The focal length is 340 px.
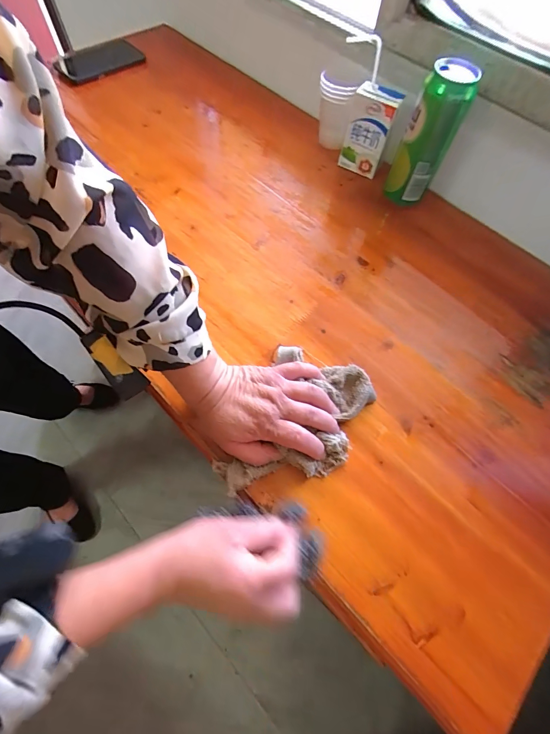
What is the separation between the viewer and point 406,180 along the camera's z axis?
1.621 ft

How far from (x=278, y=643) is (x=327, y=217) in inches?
36.87

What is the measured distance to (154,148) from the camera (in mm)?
562

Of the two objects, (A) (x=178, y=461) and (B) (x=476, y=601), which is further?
(A) (x=178, y=461)

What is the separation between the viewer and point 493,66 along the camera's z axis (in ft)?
1.421

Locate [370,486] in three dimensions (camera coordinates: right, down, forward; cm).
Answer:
(9.9, 12.5, 35.2)

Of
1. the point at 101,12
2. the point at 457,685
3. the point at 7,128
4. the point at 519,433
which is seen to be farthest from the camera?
the point at 101,12

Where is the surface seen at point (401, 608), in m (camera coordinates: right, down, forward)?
(0.114, 0.218, 0.304)

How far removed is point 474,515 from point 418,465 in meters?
0.070

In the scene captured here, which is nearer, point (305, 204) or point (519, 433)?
point (519, 433)

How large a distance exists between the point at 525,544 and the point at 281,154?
2.322 feet

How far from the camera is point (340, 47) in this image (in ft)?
1.777

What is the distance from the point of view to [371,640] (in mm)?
297

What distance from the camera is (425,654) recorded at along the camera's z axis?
0.290m

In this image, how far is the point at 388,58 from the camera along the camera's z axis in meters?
0.514

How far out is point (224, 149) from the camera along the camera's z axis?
591mm

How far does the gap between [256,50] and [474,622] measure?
3.150ft

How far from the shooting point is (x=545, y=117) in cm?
41.3

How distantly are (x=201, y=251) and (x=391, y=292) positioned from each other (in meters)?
0.274

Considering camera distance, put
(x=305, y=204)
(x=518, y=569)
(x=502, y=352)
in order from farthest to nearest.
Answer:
(x=305, y=204) > (x=502, y=352) > (x=518, y=569)

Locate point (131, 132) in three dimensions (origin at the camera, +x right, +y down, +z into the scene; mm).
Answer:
(-251, -409, 588)

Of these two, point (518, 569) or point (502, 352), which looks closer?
point (518, 569)

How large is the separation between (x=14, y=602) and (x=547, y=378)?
0.565m
